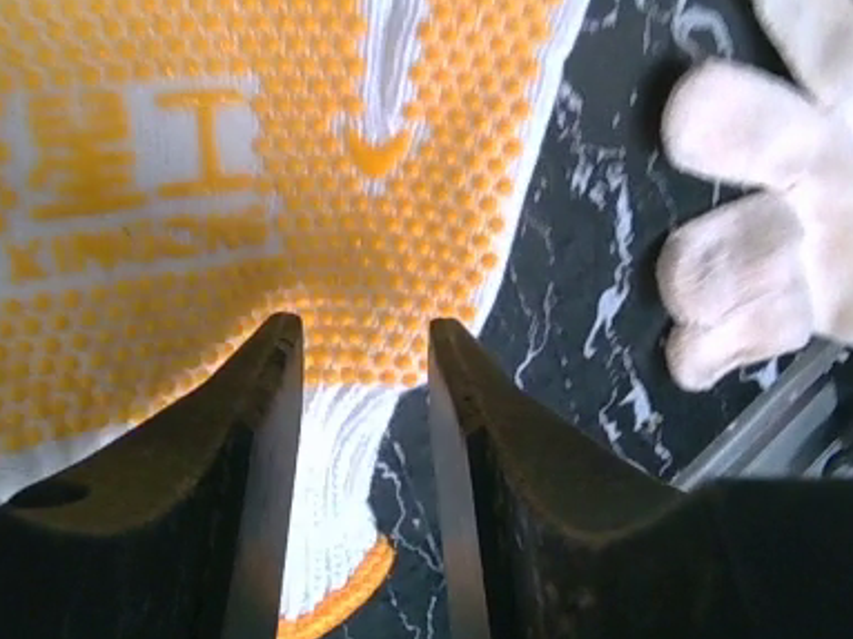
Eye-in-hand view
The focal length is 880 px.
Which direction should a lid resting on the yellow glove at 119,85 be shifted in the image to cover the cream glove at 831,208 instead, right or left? right
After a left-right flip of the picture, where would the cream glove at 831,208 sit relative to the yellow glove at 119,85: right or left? left
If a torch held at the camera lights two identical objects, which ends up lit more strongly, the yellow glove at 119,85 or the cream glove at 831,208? the yellow glove
